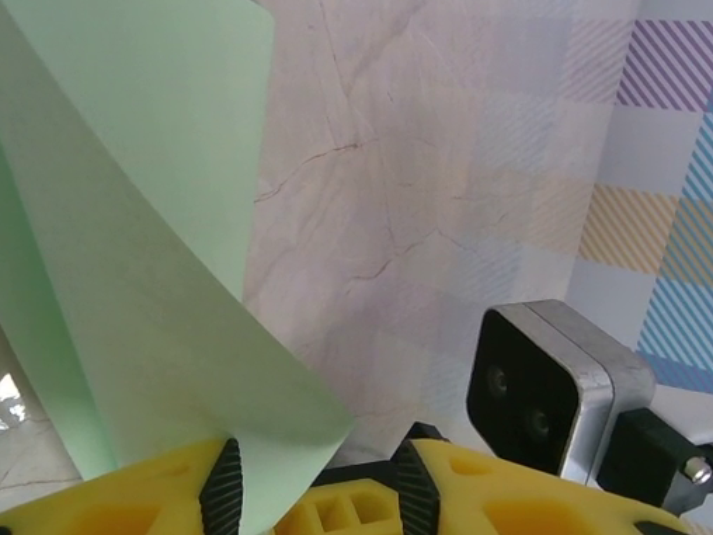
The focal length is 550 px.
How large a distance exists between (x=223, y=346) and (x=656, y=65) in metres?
0.638

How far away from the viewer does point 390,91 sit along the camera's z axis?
176 mm

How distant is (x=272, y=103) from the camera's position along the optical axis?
129 mm

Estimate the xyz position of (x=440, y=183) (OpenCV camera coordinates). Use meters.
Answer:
(0.034, -0.035, 0.229)

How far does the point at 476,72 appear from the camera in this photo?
23.2 centimetres

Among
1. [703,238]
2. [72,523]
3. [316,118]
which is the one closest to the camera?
[72,523]

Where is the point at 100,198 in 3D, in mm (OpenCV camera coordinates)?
(-37, -10, 77)

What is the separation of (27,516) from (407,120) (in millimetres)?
161

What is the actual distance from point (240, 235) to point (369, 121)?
0.206 feet

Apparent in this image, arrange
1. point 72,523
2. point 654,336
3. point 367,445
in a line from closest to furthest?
point 72,523
point 367,445
point 654,336

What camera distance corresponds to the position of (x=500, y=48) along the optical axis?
24.9cm

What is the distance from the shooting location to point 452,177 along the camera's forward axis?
24.0 centimetres

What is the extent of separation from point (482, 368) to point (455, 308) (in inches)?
4.97

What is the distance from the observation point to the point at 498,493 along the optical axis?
72mm

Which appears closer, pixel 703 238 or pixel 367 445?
pixel 367 445

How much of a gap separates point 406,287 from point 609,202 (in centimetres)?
48.7

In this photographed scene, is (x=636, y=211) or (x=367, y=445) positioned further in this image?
(x=636, y=211)

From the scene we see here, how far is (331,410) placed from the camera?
109mm

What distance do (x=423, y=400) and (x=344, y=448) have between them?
0.254ft

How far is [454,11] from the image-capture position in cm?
19.9

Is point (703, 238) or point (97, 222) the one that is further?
point (703, 238)

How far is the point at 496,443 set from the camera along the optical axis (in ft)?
0.528

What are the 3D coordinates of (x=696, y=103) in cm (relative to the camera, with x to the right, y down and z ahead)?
(34.4, -16.7, 57.7)
